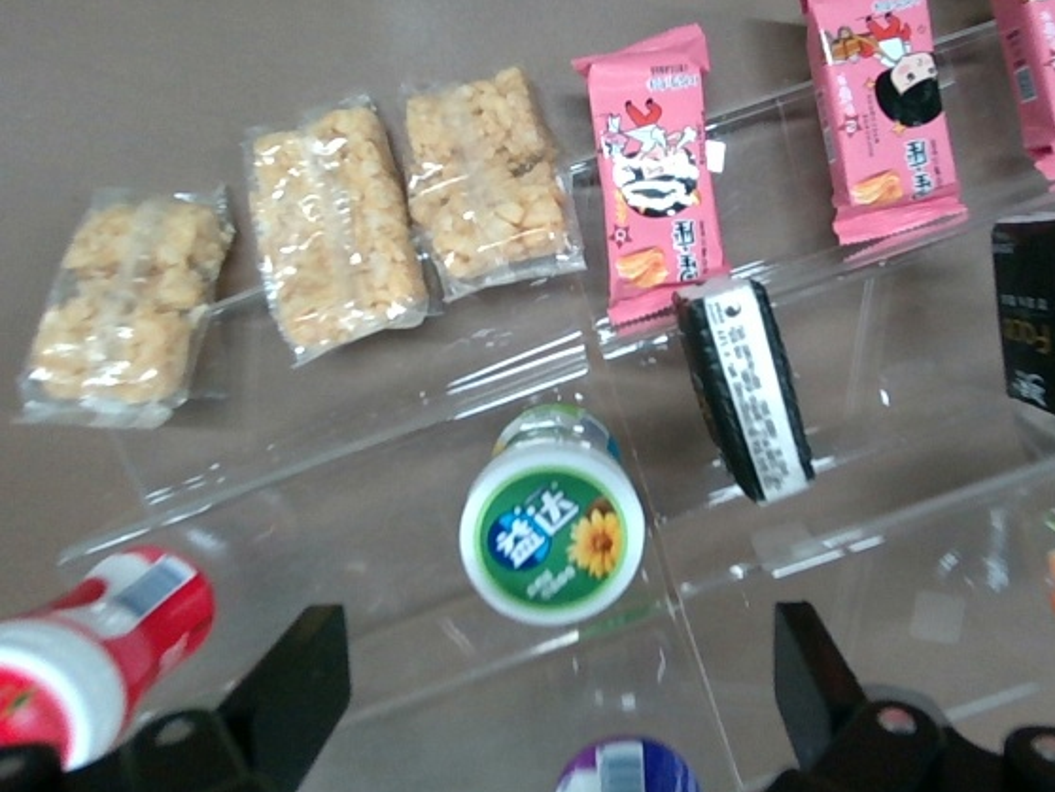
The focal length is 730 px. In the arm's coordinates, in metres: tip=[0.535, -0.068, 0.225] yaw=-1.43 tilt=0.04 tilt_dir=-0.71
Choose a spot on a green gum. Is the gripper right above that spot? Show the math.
Green gum: at (551, 535)
Going straight down, the gripper lands at: (575, 519)
Offset right in the image ~ -0.008 m
Offset up in the image ~ -0.005 m
Image right, in the arm's axes = (cos(yaw), sin(yaw)) = (cos(-1.43), sin(-1.43)) = (0.140, -0.990)
Image up, in the arm's axes = (-sin(yaw), cos(yaw)) = (0.990, 0.140)
Move = offset right * image right + offset up * image up = -0.008 * (0.140, -0.990) + (-0.005) * (0.990, 0.140) = (-0.006, 0.007) m
Goal = tip + move = (0.535, -0.068) + (-0.006, 0.007) = (0.529, -0.061) m
Distance to move = sqrt((-0.006)**2 + 0.007**2) = 0.009 m
Lined up (within 0.02 m)? 0.009 < 0.02, so yes
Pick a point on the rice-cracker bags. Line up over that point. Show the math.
Rice-cracker bags: at (337, 250)
Going straight down, the gripper lands at: (575, 519)
Offset right in the image ~ -0.110 m
Offset up in the image ~ 0.087 m
Image right, in the arm's axes = (cos(yaw), sin(yaw)) = (cos(-1.43), sin(-1.43)) = (0.140, -0.990)
Image up, in the arm's axes = (-sin(yaw), cos(yaw)) = (0.990, 0.140)
Move = offset right * image right + offset up * image up = -0.110 * (0.140, -0.990) + 0.087 * (0.990, 0.140) = (0.071, 0.121) m
Goal = tip + move = (0.535, -0.068) + (0.071, 0.121) = (0.606, 0.053) m
Distance to move = sqrt(0.071**2 + 0.121**2) = 0.140 m
Lined up before the move (within 0.02 m)? 0.140 >= 0.02, so no
